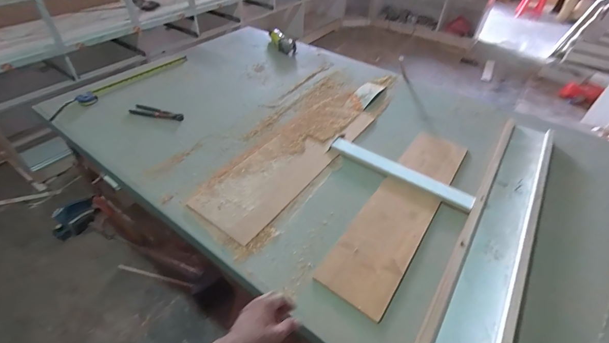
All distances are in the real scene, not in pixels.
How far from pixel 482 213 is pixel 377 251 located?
1.116 feet

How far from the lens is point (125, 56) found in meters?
2.439

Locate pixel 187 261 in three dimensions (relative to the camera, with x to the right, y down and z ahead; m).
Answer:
(-0.669, 0.511, 1.724)

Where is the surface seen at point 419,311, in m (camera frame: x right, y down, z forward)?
(0.252, 0.306, 0.671)

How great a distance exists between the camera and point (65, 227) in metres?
1.821

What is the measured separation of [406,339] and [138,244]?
1.623 meters

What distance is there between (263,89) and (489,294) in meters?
1.211

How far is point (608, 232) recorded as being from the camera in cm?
88.6

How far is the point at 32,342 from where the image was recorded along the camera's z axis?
1409mm

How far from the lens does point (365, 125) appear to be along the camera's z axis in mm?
1200

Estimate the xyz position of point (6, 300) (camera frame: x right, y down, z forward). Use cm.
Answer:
(-147.6, 63.7, 148.3)

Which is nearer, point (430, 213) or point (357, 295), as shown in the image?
point (357, 295)

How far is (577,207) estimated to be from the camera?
0.990m

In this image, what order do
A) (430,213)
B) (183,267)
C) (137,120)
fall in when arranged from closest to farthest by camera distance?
(430,213)
(137,120)
(183,267)

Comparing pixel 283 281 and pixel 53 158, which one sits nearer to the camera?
pixel 283 281

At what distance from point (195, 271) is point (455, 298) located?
1294 millimetres

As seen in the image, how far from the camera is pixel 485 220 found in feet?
2.808

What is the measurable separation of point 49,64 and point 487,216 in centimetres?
284.1

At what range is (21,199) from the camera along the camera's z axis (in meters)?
2.146

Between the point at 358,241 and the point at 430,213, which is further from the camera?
the point at 430,213

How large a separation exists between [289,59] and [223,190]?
3.724 ft

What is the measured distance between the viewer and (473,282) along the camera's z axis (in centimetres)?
71.4

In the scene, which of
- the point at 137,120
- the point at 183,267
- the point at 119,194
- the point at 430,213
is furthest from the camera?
the point at 183,267
